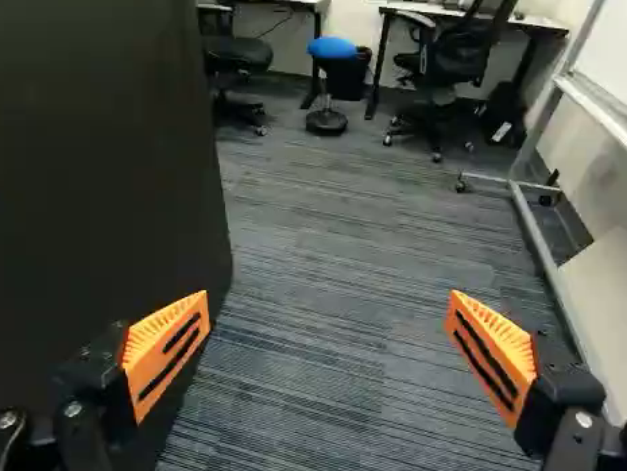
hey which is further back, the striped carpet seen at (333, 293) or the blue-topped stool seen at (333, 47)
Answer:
blue-topped stool
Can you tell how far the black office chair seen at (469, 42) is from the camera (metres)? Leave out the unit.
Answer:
1.78
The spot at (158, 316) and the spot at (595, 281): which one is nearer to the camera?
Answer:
spot at (158, 316)
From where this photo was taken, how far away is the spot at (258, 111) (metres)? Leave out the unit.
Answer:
2.53
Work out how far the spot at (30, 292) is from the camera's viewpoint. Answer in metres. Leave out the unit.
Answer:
0.40
